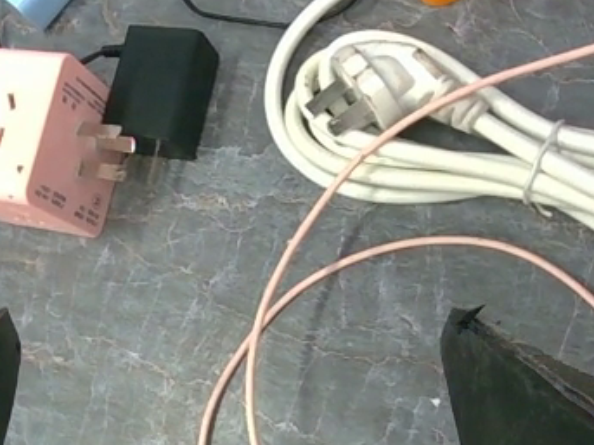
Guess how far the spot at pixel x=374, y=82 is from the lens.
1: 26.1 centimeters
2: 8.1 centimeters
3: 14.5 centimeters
1
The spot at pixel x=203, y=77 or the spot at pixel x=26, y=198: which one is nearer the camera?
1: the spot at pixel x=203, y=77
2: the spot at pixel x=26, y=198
2
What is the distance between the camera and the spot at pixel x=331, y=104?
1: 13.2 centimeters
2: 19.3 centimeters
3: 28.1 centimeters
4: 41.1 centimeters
3
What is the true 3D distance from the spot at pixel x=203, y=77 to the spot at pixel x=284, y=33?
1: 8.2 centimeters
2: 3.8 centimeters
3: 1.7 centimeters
2
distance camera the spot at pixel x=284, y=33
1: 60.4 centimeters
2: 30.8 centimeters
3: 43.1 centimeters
2
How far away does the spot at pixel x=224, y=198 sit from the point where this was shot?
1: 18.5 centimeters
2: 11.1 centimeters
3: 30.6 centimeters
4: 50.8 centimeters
3
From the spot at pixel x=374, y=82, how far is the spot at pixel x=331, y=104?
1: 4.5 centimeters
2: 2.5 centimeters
2
